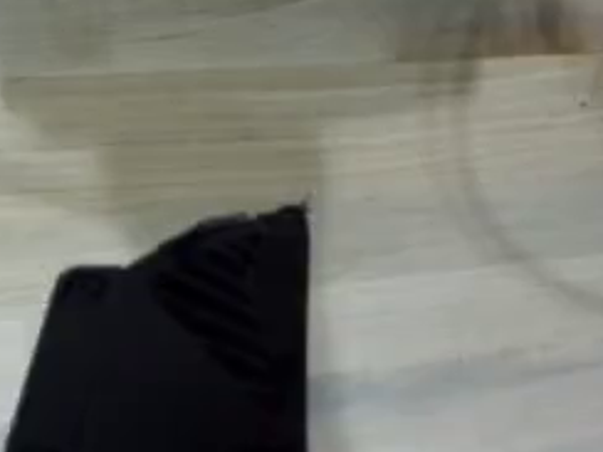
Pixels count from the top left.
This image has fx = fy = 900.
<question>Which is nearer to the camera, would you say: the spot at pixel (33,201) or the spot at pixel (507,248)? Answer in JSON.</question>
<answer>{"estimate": "spot at pixel (33,201)"}</answer>
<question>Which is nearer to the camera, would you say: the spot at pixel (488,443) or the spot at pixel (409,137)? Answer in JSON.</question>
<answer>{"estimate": "spot at pixel (409,137)"}</answer>
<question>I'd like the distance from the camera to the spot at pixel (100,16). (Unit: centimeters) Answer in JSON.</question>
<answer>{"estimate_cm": 27.7}</answer>
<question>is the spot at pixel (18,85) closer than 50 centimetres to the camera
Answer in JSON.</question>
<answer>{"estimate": true}</answer>
